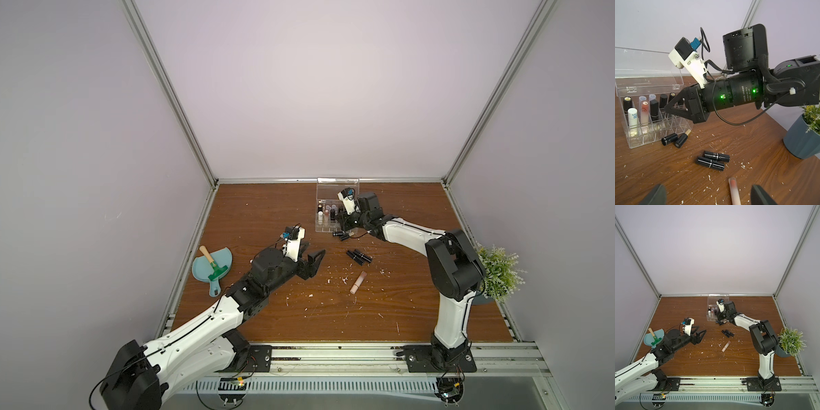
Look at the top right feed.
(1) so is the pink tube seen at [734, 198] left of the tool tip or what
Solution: No
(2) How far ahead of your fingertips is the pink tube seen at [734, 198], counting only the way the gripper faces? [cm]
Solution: Estimated 12.0cm.
